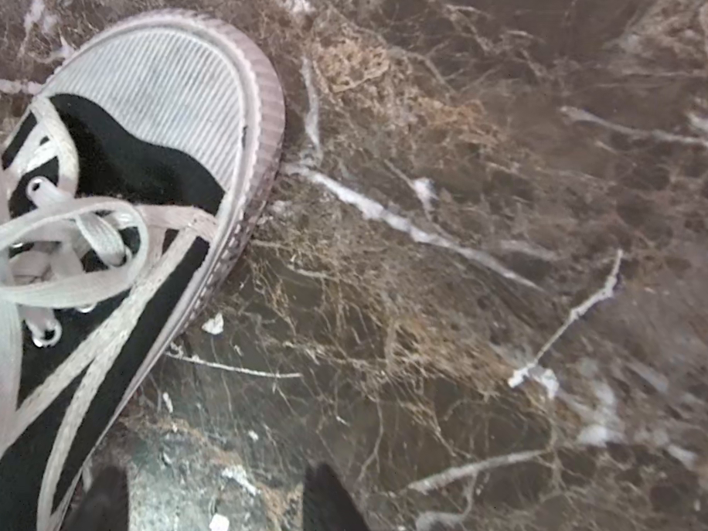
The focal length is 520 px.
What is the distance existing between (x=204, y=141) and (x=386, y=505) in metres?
0.132

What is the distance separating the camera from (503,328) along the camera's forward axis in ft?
0.657

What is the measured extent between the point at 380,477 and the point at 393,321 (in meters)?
0.050

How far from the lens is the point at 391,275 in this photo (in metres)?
0.199

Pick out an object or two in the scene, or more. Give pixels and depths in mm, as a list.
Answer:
- tongue (36, 250): 146 mm

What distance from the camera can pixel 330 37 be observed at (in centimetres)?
19.9

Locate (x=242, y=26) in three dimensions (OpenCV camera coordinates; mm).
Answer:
(-44, -90, 198)

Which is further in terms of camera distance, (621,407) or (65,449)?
(621,407)

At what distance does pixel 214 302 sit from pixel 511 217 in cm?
10.9

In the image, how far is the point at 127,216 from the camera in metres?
0.150

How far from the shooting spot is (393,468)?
0.649 ft

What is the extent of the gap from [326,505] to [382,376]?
0.110 meters

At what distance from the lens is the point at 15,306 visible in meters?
0.134

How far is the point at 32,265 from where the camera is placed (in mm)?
143

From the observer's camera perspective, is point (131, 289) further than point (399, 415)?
No

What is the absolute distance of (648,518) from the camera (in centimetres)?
20.1

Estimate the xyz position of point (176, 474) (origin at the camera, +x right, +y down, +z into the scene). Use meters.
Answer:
(-0.067, 0.073, 0.194)
